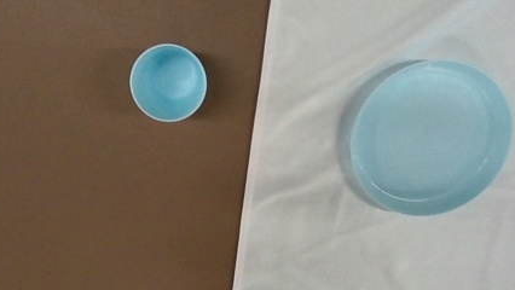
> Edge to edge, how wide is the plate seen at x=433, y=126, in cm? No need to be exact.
Just about 19 centimetres.
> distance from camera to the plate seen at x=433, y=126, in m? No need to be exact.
Roughly 0.54 metres from the viewpoint.
